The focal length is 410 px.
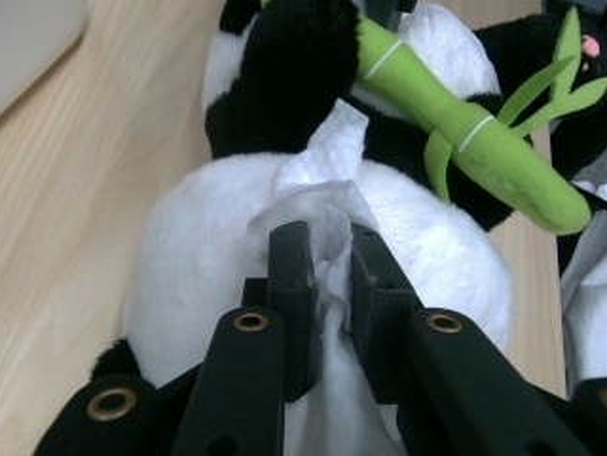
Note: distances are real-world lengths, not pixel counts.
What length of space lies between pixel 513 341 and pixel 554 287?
42 millimetres

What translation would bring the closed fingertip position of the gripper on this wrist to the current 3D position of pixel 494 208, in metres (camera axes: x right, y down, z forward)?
(0.057, -0.014, 0.021)

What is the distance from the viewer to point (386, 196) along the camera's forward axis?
0.11 m

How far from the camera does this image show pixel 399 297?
74mm

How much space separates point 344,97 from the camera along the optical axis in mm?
135

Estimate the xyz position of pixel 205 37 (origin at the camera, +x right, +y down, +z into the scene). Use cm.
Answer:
(-6.4, -12.5, 26.6)

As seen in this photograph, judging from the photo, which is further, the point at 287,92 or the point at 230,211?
the point at 287,92

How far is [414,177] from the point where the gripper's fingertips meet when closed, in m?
0.04

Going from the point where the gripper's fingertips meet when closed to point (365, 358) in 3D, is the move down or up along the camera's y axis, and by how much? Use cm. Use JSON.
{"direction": "down", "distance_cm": 1.7}

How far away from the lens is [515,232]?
24.3 centimetres

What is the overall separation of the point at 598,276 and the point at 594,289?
1.2 cm

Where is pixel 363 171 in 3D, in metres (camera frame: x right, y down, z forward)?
(0.016, -0.015, 0.112)

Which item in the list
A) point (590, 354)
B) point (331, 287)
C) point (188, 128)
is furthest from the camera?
point (590, 354)

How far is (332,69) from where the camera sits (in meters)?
0.13

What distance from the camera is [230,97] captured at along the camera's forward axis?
0.15 meters

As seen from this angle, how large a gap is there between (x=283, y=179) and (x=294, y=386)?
5.2cm

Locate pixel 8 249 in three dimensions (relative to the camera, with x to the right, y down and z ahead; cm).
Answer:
(-15.0, 1.1, 20.1)

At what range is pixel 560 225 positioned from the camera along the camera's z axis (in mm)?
120

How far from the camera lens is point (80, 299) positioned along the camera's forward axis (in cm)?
19.7

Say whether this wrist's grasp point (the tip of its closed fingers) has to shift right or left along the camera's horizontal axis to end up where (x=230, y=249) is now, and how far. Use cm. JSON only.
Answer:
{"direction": "left", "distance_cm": 2.3}

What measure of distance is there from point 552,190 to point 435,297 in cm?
5.1

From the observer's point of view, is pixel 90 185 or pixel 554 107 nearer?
pixel 554 107

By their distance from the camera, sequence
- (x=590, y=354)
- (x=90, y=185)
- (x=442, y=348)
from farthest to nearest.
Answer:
1. (x=590, y=354)
2. (x=90, y=185)
3. (x=442, y=348)

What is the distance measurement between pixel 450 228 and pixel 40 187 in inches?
8.30

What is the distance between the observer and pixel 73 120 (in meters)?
0.23

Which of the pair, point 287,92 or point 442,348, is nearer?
point 442,348

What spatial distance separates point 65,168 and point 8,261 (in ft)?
0.19
